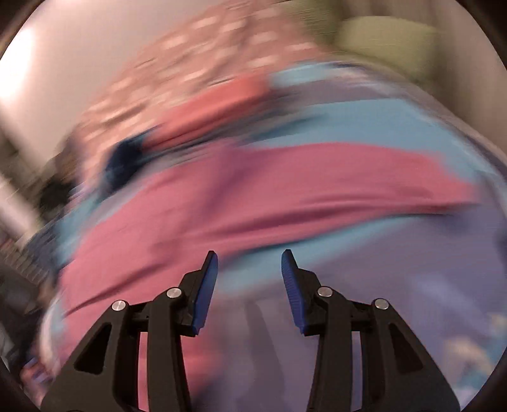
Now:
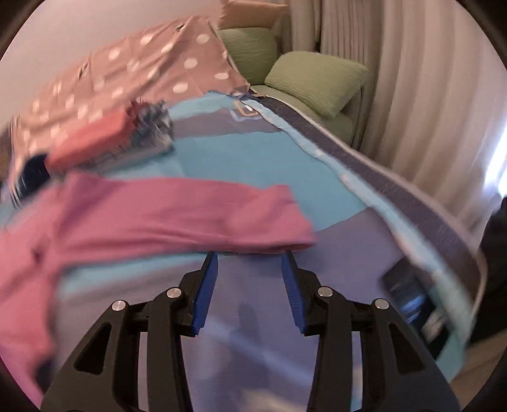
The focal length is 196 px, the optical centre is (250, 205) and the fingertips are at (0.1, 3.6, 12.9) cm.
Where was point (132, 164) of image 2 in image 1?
[263, 134]
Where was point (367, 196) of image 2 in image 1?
[475, 160]
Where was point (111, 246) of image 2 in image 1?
[292, 221]
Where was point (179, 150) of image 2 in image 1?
[305, 118]
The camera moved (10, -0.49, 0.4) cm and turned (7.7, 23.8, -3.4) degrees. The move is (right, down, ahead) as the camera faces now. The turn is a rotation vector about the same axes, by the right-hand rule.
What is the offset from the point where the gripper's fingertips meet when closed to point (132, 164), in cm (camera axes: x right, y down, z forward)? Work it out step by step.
Same point in image 1: (263, 134)
Lens distortion: too large to triangulate
Estimated depth ≈ 26.0 cm
Right of the camera ≈ -18.5 cm
Down from the camera ≈ -6.5 cm
Offset = (right, down, depth) - fingertips = (-18.5, -6.5, 26.0) - (0.1, 3.6, 12.9) = (-18.6, -10.1, 13.1) cm
Would closing now pinch that exact spot? no
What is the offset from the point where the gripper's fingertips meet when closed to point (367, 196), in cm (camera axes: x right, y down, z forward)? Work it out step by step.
Same point in image 1: (475, 160)
Lens distortion: too large to triangulate
Estimated depth ≈ 26.1 cm
Right of the camera ≈ 17.9 cm
Down from the camera ≈ -1.4 cm
Offset = (right, down, depth) - fingertips = (17.9, -1.4, 26.1) - (0.1, 3.6, 12.9) = (17.8, -5.0, 13.2) cm
Would closing now pinch that exact spot? no
